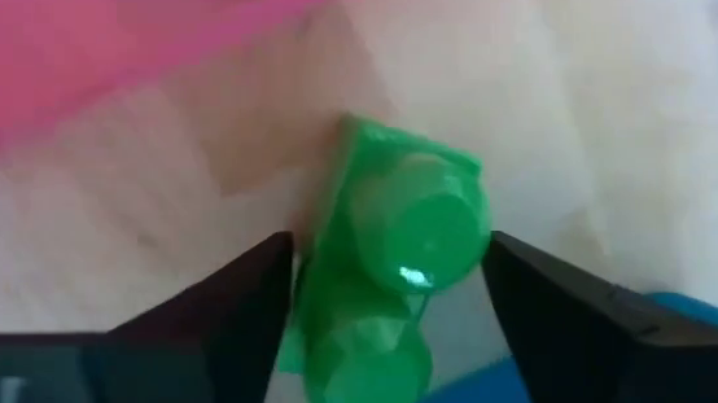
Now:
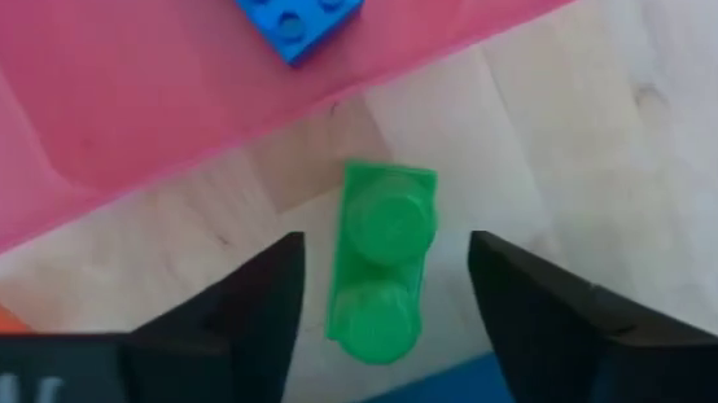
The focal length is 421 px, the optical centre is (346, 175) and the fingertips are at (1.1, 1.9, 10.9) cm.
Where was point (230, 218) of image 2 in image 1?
[148, 204]
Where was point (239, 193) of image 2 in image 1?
[160, 167]
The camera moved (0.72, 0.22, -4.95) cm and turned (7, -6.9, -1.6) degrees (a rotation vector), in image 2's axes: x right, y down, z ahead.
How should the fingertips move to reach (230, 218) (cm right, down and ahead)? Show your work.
Match in image 1: (148, 204)
Lens distortion: small
Corrected for the turn = (148, 204) rotated by (-7, 6.9, 1.6) degrees = (203, 249)
Parallax in y = 249 - 218 = 31 px
Pixels from centre = 249 - 175 = 74 px
Depth = (focal length * move down - pixels from centre * move ahead) / parallax = (421 * 0.22 - 74 * (-4.95)) / 31 = (92.62 - (-366.3)) / 31 = 458.92 / 31 = 14.8 cm
Right of the camera = (x - centre x) * depth / focal length = (230 - 346) * 14.8 / 421 = -4.1 cm
Down from the camera = (y - centre y) * depth / focal length = (218 - 175) * 14.8 / 421 = 1.5 cm
From the fingertips = (right, down, depth) - fingertips = (-4.1, 1.5, 14.8) - (1.1, 1.9, 10.9) = (-5.2, -0.4, 3.9) cm
If I closed now, would that point be between the fingertips? no
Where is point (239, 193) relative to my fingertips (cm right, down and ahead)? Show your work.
Match in image 1: (160, 167)
Lens distortion: small
Corrected for the turn = (160, 167) rotated by (-7, 6.9, 1.6) degrees = (217, 214)
Parallax in x = 217 - 239 = -22 px
Pixels from centre = 217 - 346 = -129 px
Depth = (focal length * move right - pixels from centre * move ahead) / parallax = (421 * 0.72 - (-129) * (-4.95)) / (-22) = (303.12 - 638.55) / (-22) = -335.43 / (-22) = 15.2 cm
Right of the camera = (x - centre x) * depth / focal length = (239 - 346) * 15.2 / 421 = -3.9 cm
Down from the camera = (y - centre y) * depth / focal length = (193 - 175) * 15.2 / 421 = 0.6 cm
From the fingertips = (right, down, depth) - fingertips = (-3.9, 0.6, 15.2) - (1.1, 1.9, 10.9) = (-5.0, -1.3, 4.3) cm
If I closed now, would that point be between the fingertips? no
